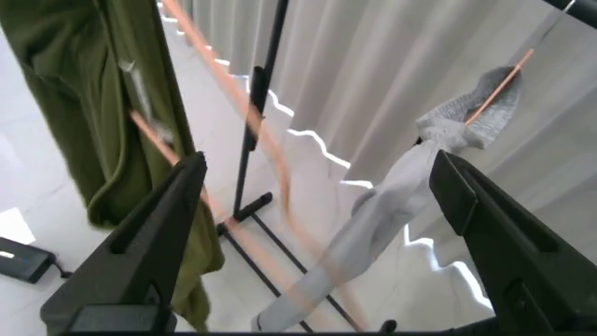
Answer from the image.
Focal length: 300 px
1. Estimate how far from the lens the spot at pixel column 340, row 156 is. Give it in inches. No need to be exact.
Around 61 inches.
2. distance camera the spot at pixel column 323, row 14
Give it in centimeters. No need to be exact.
Around 123 centimeters.
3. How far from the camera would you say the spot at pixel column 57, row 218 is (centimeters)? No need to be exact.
Around 108 centimeters.
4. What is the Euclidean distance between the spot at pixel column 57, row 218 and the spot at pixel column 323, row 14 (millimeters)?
Around 1293 millimeters.
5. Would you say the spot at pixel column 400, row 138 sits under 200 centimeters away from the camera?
Yes.
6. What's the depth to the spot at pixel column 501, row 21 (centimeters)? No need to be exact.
Around 84 centimeters.
